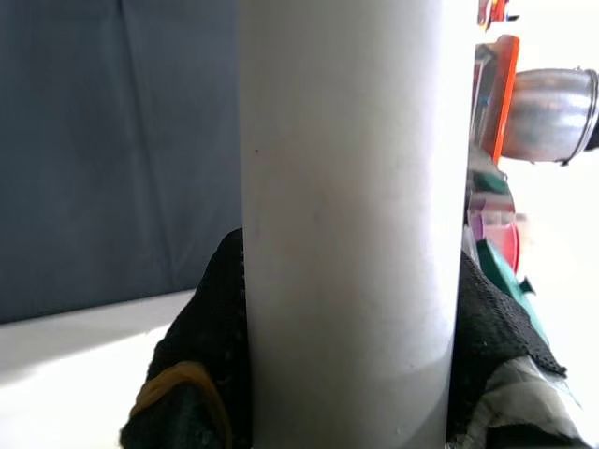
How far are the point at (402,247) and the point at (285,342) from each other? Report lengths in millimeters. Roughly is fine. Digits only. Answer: 22
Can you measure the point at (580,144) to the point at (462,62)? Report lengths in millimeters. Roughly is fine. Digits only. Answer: 1121
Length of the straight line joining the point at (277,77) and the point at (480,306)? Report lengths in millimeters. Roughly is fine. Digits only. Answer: 49
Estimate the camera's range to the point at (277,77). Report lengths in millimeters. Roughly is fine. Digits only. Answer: 54
